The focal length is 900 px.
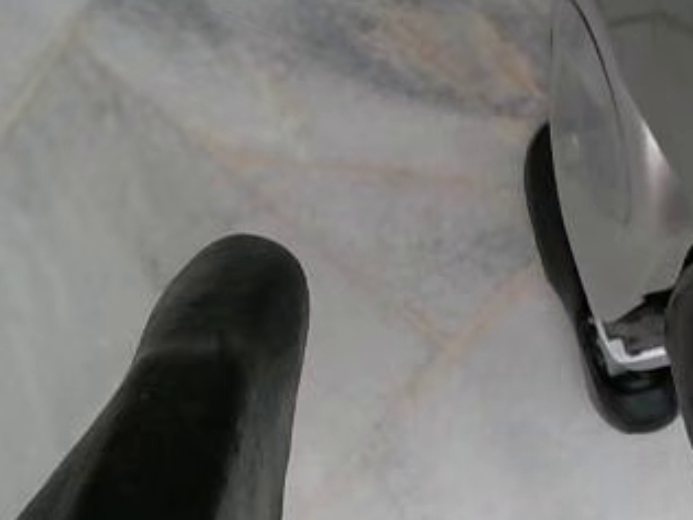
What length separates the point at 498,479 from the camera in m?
0.576

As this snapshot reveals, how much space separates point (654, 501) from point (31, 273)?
0.441 metres

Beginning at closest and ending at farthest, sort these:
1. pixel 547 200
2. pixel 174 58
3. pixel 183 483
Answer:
pixel 183 483
pixel 547 200
pixel 174 58

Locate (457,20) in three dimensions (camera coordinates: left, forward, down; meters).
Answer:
(-0.068, 0.543, -0.146)

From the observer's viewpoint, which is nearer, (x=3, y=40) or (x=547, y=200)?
(x=547, y=200)

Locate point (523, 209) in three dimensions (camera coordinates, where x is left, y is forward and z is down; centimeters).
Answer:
(-11.0, 55.0, -3.1)

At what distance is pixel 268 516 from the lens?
0.084 m

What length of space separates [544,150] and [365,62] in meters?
0.125

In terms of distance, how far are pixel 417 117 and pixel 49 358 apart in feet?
0.994

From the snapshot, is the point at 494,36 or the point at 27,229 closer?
the point at 494,36

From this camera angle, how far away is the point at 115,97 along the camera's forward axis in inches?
23.41

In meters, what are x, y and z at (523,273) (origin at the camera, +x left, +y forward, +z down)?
(-0.111, 0.555, 0.009)

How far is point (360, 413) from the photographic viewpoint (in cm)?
59.0

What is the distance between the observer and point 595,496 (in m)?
0.564

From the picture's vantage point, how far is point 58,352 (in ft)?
2.064

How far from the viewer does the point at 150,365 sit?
0.247 feet

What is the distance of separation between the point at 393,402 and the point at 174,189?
0.656 ft

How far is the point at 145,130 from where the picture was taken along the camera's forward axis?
0.594 meters

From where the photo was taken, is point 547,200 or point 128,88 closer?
point 547,200

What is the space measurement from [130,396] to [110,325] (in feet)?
1.859

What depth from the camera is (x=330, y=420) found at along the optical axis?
595 mm

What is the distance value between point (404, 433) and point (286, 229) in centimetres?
15.4

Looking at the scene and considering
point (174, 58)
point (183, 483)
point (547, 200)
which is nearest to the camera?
point (183, 483)
